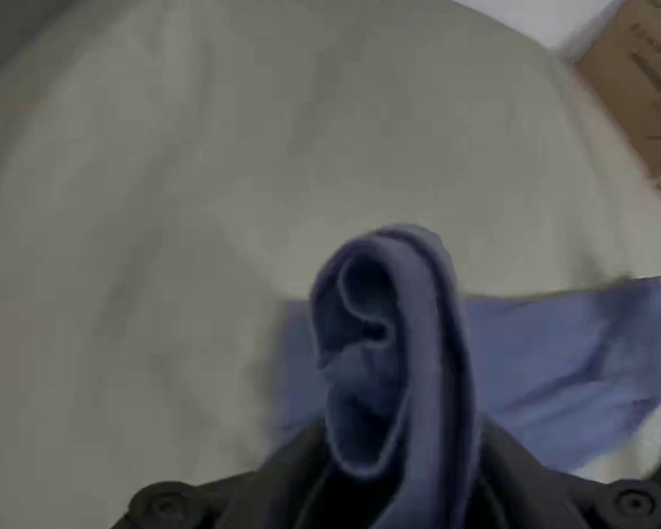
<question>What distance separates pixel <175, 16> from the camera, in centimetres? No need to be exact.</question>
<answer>35 cm</answer>
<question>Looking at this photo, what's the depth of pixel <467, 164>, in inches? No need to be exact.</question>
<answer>13 in</answer>
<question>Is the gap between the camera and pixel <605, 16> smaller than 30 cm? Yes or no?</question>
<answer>No</answer>
